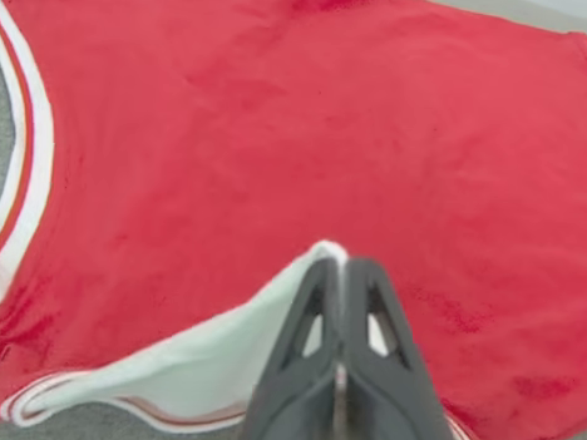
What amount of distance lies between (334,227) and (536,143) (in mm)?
166

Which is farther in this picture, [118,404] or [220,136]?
[220,136]

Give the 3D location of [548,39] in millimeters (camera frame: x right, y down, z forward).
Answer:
(199, -141, 466)

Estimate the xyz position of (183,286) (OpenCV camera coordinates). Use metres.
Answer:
(-0.040, 0.024, 0.225)

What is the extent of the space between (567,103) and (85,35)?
12.10 inches

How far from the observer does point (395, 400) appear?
7.4 cm

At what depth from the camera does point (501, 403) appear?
24.2 centimetres

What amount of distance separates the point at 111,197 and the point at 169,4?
5.09 inches

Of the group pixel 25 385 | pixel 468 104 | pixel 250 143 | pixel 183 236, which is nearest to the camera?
pixel 25 385

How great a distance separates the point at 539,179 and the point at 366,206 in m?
0.12

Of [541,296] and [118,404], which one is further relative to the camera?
[541,296]

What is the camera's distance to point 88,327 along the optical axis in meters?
0.20

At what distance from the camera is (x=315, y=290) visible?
0.309 ft

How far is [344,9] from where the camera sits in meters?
0.38

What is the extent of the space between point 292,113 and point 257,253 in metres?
0.09

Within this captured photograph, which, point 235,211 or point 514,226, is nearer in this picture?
point 235,211

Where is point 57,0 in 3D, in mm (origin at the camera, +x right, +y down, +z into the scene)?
(-110, -102, 288)

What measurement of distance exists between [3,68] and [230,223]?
112 mm

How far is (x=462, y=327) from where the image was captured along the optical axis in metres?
0.26

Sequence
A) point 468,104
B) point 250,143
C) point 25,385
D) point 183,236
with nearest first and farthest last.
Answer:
point 25,385 < point 183,236 < point 250,143 < point 468,104

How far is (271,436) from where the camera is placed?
2.74 inches

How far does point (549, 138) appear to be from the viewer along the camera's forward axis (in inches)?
14.54

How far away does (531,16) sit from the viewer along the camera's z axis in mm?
515
